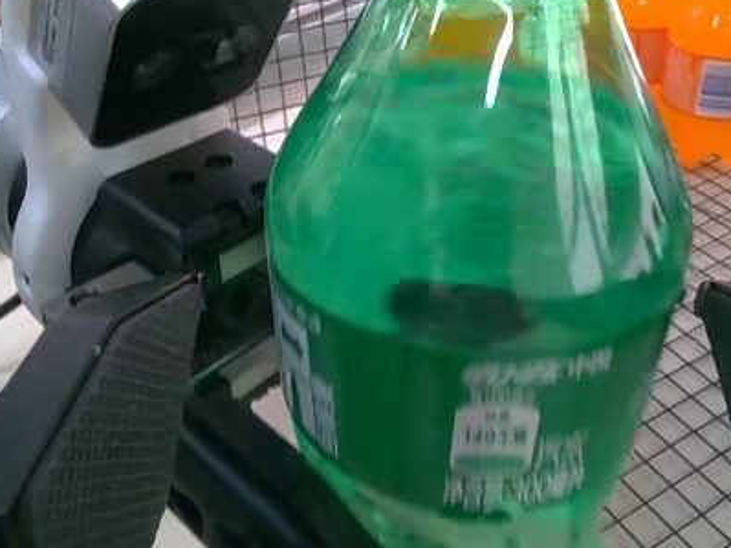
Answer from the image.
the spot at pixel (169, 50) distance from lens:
0.12 m
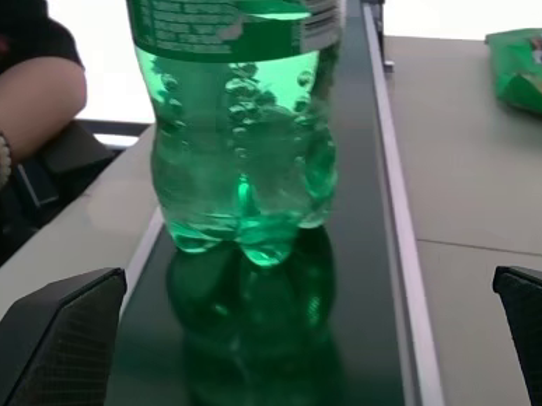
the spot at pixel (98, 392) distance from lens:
0.09 m
